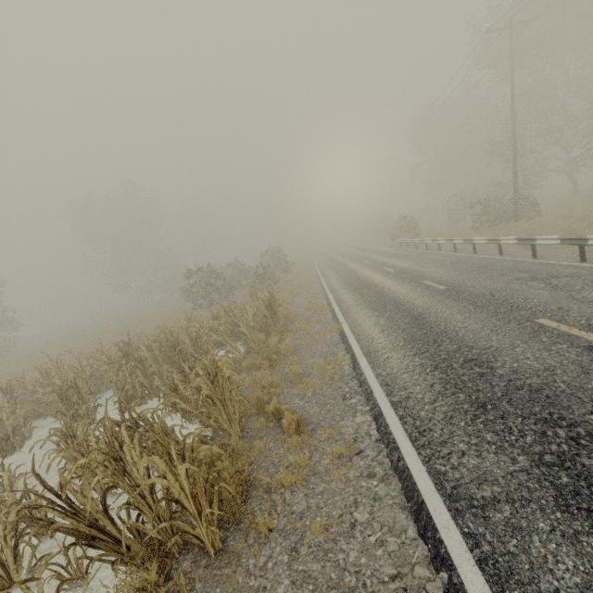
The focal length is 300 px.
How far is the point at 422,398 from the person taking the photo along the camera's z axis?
15.8 ft

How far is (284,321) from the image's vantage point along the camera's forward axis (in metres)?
13.1

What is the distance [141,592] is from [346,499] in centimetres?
230

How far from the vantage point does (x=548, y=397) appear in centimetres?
398

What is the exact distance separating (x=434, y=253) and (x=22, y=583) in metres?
19.8

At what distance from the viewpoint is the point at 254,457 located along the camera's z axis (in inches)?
193

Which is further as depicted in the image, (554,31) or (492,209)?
(554,31)

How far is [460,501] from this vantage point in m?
3.06

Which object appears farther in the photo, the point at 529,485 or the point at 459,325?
the point at 459,325

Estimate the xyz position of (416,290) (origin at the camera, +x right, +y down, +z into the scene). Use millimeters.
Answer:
(4401, -221, 10875)

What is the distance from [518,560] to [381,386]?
3172 mm

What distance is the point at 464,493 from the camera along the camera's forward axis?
3.12m

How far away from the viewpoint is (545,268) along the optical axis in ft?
30.8

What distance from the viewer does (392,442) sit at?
420 centimetres

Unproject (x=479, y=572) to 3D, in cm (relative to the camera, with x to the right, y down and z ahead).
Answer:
(152, 229, 246)

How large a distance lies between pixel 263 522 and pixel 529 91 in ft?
104

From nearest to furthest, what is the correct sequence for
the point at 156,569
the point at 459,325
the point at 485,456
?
the point at 156,569 → the point at 485,456 → the point at 459,325

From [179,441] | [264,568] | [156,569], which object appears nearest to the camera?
[156,569]

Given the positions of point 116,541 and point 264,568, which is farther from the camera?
point 116,541

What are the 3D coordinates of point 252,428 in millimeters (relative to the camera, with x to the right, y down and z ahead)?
(-856, 2568, 5766)

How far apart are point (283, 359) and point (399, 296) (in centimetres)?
503

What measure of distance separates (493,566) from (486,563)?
0.05 meters
